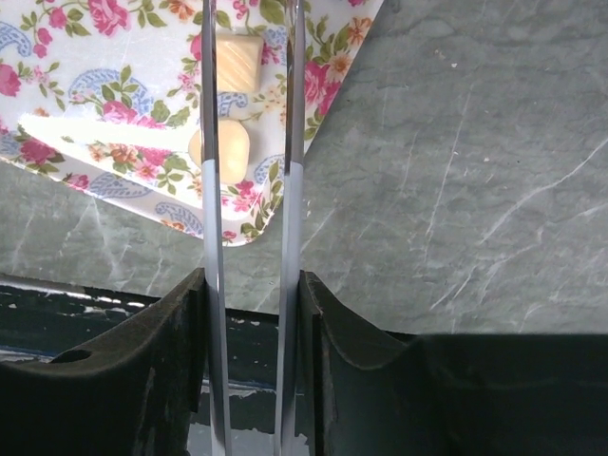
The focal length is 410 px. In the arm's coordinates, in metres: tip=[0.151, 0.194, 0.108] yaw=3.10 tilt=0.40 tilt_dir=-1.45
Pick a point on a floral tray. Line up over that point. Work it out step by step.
Floral tray: at (5, 85)
Going straight down, the gripper lands at: (273, 189)
Offset right in the image ≈ -0.140 m
Offset up in the image ≈ 0.053 m
Image right, in the arm's axes = (cos(yaw), sin(yaw)) = (cos(3.10), sin(3.10)) = (-0.999, 0.042)
Image up, in the arm's axes = (-sin(yaw), cos(yaw)) = (-0.042, -0.999)
Move = offset right * image right + offset up * image up = -0.140 * (-0.999, 0.042) + 0.053 * (-0.042, -0.999) = (0.138, -0.059) m
Goal = tip + move = (0.151, 0.194) + (0.138, -0.059) = (0.289, 0.135) m
Length of the move = sqrt(0.138^2 + (-0.059)^2) = 0.150 m
Lined up to begin with (within 0.02 m)? 0.150 >= 0.02, so no
